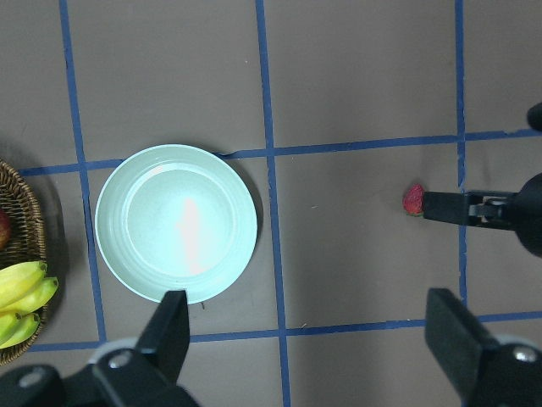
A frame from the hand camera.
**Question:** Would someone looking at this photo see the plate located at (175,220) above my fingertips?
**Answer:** yes

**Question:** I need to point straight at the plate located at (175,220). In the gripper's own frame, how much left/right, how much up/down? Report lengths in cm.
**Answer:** 14.8 centimetres to the left and 5.4 centimetres down

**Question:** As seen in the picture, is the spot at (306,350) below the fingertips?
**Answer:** yes

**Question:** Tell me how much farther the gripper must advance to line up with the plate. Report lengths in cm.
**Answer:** 33.3 centimetres

